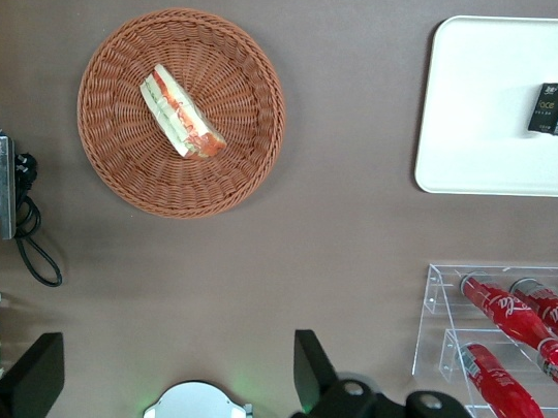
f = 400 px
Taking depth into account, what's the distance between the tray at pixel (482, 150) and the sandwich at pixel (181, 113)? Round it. ~19 inches
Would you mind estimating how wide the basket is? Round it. 11 inches
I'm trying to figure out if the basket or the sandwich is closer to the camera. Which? The nearer one is the sandwich.
